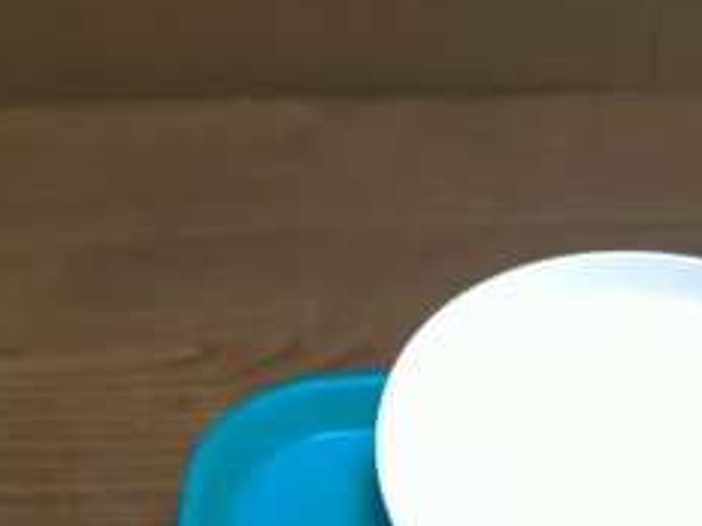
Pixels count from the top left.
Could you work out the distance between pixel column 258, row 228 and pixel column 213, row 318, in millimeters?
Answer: 73 mm.
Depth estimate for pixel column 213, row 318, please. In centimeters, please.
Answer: 42 cm.
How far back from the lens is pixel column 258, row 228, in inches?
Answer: 19 in.
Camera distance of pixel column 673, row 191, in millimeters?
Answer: 488 mm.
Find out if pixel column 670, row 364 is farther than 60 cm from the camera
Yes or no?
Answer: No.
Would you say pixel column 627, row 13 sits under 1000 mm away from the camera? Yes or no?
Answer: Yes.
